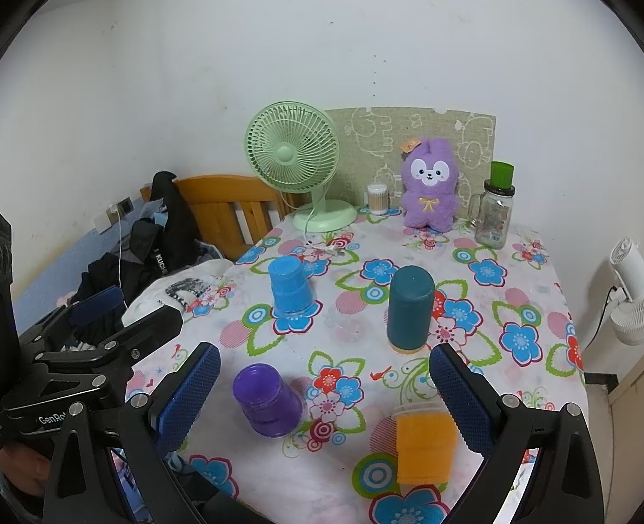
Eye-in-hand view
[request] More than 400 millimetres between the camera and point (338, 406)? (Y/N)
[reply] N.
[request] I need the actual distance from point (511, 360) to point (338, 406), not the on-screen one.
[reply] Roughly 251 millimetres.
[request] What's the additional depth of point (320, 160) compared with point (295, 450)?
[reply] Roughly 274 millimetres.
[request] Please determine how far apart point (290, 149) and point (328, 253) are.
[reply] Roughly 237 millimetres.
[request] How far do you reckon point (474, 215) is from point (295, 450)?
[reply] Roughly 672 millimetres.
